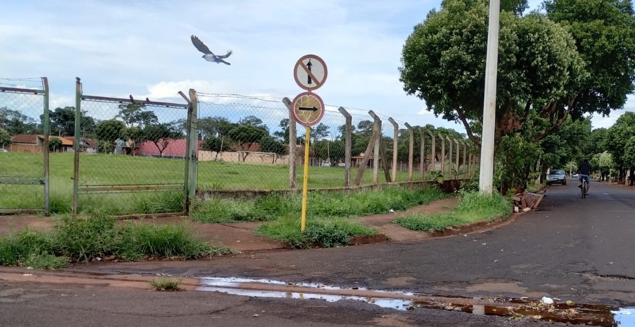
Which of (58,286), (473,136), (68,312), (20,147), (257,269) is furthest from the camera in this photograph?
(473,136)

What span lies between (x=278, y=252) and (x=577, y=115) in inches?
823

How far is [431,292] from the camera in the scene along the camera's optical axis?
5.25m

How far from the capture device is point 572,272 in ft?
20.5

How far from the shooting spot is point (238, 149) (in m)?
9.45

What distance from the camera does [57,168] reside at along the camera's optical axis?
8008mm

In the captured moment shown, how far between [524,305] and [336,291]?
185cm

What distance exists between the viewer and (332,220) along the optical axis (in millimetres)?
8594

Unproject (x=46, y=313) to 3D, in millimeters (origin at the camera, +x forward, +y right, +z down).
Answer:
(4094, -2232, 1234)

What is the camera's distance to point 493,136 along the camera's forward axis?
41.8 ft

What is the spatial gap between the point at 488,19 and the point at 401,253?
9253 millimetres

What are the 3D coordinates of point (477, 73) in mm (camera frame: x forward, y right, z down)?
(14141, 4546, -2564)

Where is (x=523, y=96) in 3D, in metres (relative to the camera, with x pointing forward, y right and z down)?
(14.75, 6.10, -1.98)

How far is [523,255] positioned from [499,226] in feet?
12.1

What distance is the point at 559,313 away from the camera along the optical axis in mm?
4555

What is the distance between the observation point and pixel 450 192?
58.9 ft

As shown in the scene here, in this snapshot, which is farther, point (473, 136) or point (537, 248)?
point (473, 136)

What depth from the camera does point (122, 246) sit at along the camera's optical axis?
6383 millimetres

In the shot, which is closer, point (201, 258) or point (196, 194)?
point (201, 258)

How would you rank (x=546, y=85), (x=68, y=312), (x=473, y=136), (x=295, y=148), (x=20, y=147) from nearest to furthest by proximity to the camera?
1. (x=68, y=312)
2. (x=20, y=147)
3. (x=295, y=148)
4. (x=546, y=85)
5. (x=473, y=136)

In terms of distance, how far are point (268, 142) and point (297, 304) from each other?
5543mm

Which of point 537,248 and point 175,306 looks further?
point 537,248

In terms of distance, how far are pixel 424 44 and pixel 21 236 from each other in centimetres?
1182
